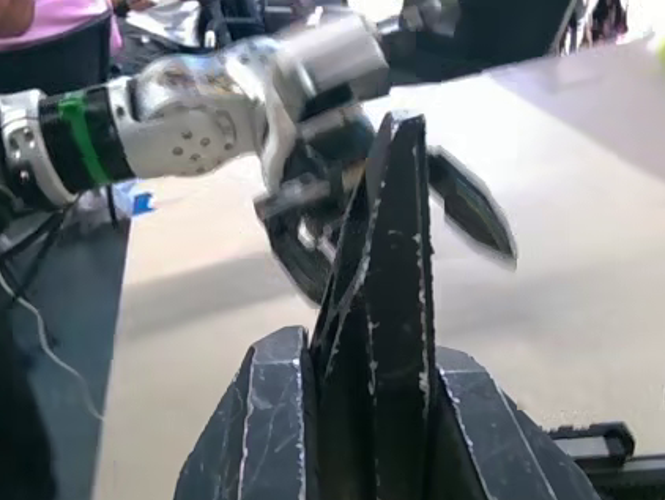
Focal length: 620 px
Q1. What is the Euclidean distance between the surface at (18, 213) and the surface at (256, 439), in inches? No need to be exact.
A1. 13in

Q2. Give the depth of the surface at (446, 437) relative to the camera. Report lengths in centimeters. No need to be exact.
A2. 7cm

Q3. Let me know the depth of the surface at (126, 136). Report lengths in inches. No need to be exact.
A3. 13in

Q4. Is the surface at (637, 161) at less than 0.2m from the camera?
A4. No

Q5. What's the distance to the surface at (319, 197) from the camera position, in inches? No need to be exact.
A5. 12in

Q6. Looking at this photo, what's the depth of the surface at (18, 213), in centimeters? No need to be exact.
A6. 35cm

